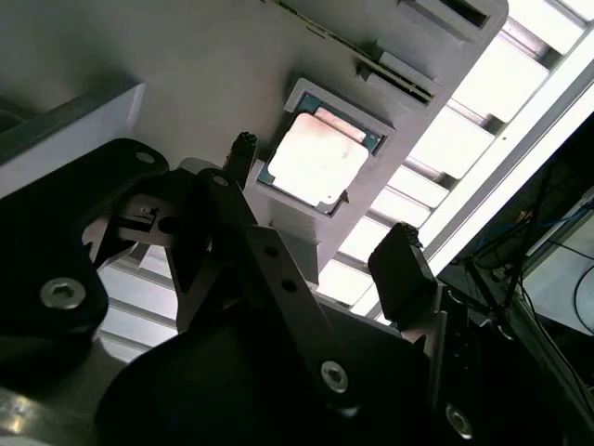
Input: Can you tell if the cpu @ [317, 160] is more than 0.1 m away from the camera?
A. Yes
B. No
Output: A.
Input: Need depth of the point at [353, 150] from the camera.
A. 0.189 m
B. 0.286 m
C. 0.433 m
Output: A.
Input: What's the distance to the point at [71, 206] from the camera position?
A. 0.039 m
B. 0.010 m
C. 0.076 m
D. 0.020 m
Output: C.
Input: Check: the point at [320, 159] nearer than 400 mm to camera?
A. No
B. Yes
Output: B.
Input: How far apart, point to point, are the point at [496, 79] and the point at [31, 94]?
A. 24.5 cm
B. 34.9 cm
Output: A.
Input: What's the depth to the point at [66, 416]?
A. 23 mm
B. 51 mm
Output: B.
